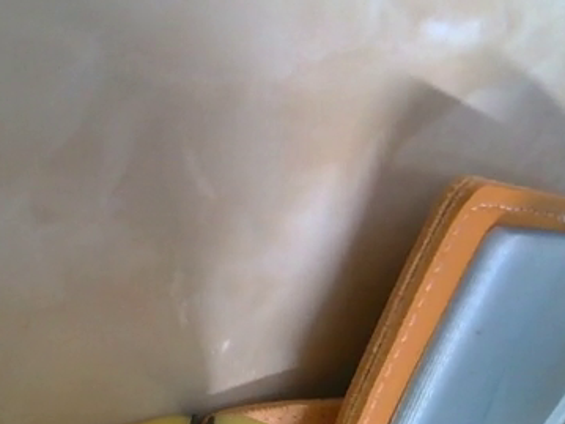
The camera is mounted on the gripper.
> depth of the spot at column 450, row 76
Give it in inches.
3.8 in
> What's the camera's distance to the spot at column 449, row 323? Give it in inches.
3.7 in
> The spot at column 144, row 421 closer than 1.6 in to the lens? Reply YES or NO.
NO
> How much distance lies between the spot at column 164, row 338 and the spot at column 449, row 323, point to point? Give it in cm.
4.2 cm
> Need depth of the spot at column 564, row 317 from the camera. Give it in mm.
124 mm
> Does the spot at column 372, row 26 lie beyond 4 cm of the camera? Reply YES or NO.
YES
